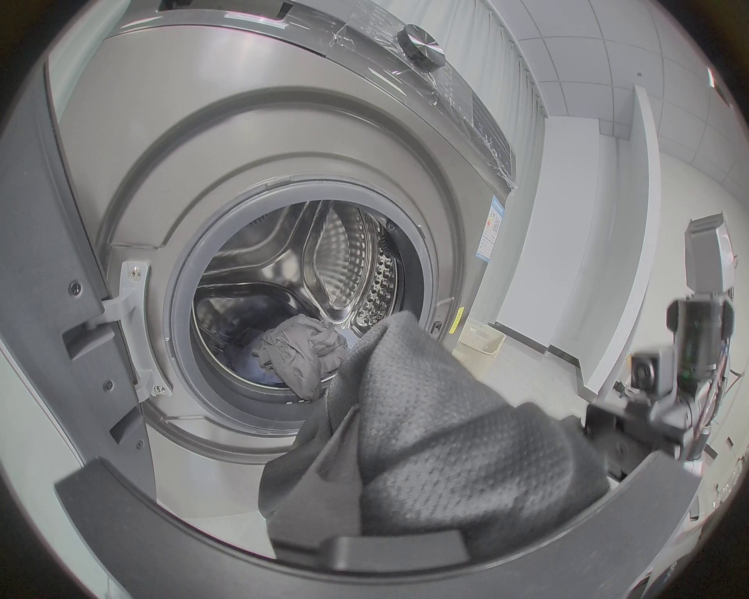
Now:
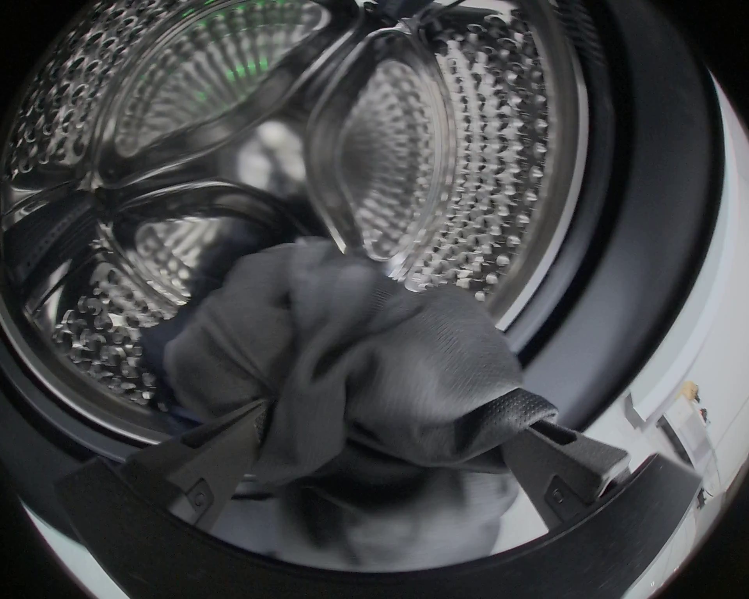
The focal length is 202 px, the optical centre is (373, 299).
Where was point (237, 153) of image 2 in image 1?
[262, 267]
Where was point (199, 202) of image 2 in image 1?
[240, 289]
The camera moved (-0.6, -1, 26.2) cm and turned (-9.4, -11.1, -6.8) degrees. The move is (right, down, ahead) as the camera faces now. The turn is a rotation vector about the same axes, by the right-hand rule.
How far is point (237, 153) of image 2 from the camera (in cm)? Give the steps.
In image 1: (262, 267)
Lens distortion: too large to triangulate
Depth ≈ 15.3 cm
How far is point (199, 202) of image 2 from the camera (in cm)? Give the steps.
In image 1: (240, 289)
Lens distortion: too large to triangulate
Depth ≈ 17.1 cm
